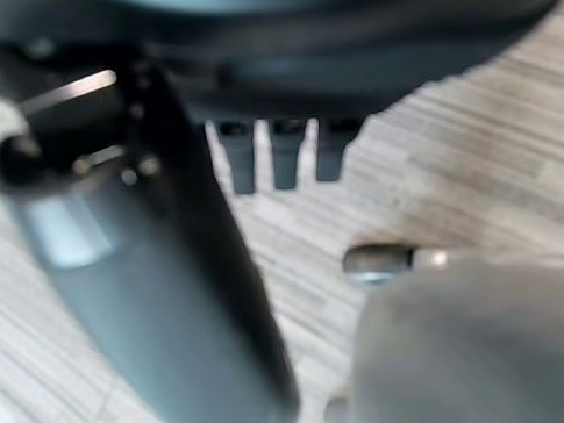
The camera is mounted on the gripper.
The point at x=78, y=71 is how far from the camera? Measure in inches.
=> 2.1 in.
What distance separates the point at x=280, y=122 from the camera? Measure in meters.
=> 0.120 m.
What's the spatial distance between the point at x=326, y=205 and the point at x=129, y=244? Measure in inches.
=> 22.7 in.
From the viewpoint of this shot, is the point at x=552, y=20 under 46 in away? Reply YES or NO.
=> YES.
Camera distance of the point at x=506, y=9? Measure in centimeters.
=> 5.3 cm.
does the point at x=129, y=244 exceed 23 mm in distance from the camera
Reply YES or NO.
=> YES.
